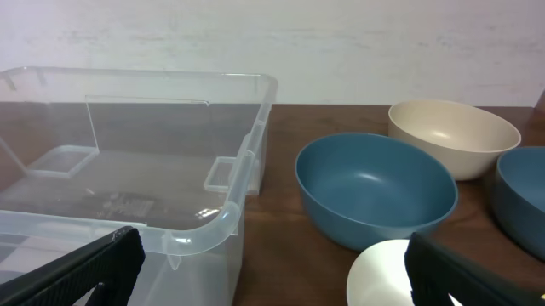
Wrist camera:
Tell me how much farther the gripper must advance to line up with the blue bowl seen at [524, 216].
14.9 centimetres along the approach axis.

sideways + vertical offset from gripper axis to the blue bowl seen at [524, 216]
Aligning the claw with the blue bowl seen at [524, 216] in the tool frame takes 25.0 centimetres to the right and 9.9 centimetres down.

